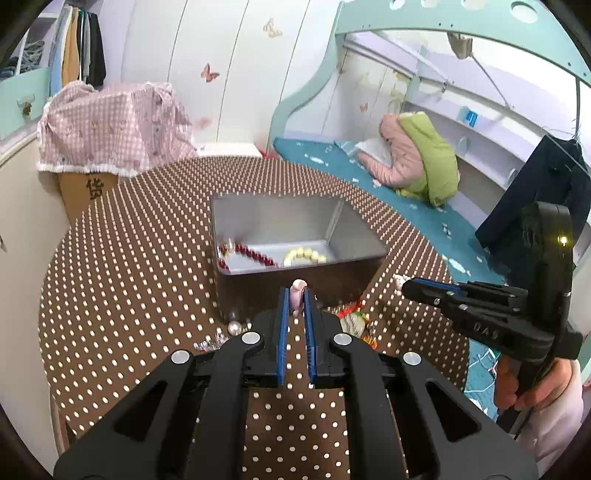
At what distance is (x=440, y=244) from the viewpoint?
3.070 ft

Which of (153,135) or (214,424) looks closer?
(214,424)

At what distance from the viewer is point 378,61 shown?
1313 mm

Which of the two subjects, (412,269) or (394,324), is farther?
(412,269)

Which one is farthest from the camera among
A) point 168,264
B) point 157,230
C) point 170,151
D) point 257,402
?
point 170,151

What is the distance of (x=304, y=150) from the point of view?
1.464 meters

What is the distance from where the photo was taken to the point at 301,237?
0.267m

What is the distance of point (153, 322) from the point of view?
0.505 ft

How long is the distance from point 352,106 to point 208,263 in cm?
180.8

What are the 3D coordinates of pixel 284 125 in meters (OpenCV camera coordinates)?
(-0.082, -0.817, 1.508)

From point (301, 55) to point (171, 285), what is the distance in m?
1.646

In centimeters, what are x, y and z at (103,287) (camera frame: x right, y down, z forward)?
(-18.7, 4.9, 15.8)

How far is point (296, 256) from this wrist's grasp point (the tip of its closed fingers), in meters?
0.121

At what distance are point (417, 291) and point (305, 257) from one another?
5.00 inches

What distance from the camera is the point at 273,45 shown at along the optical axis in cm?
108.9

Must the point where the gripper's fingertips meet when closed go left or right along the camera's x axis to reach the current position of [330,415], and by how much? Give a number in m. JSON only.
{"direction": "right", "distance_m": 0.026}

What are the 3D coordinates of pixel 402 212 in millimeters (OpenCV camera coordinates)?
(560, -134, 1096)

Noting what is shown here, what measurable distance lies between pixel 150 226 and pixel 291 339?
21.0cm

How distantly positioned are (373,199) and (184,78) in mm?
1414

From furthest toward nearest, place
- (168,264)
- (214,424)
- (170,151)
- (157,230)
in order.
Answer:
1. (170,151)
2. (157,230)
3. (168,264)
4. (214,424)

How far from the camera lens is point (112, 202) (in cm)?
25.3

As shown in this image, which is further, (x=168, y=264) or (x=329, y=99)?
(x=329, y=99)

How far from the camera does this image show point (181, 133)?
107.7cm

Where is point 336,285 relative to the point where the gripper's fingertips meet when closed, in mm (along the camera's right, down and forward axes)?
(34, 5, 54)

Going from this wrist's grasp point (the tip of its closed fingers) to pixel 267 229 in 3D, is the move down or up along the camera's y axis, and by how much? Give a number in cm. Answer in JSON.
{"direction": "up", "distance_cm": 4.4}

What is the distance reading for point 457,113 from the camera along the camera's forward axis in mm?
1181

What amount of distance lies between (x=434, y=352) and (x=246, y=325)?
19.4 centimetres
